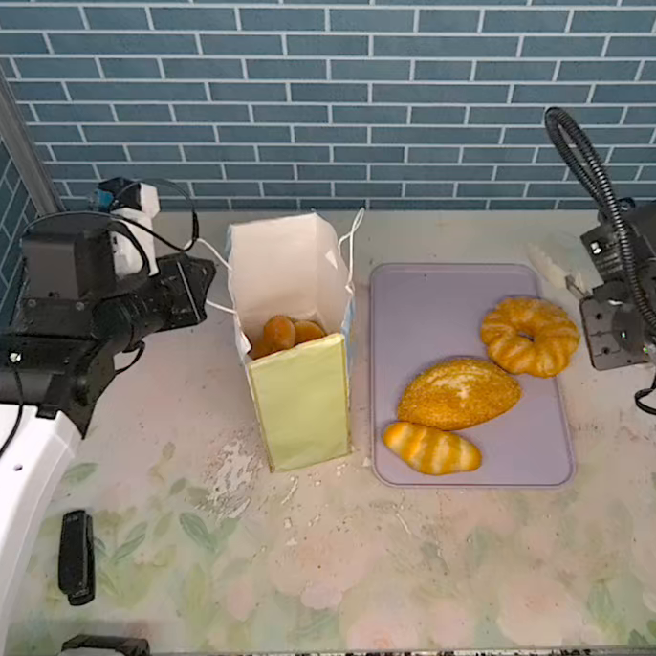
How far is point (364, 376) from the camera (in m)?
1.033
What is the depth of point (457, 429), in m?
0.953
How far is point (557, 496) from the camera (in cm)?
91.7
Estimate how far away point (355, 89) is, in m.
1.089
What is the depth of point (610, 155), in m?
1.194
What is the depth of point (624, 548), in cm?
87.5
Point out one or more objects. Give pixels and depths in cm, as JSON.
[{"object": "small round striped bun", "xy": [287, 331], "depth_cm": 98.2}, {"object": "white paper gift bag", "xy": [282, 266], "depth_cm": 88.6}]
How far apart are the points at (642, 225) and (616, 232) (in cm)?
1.9
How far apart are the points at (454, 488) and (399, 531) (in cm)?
9.2
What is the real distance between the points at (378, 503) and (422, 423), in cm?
12.0
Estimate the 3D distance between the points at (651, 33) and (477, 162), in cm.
32.7
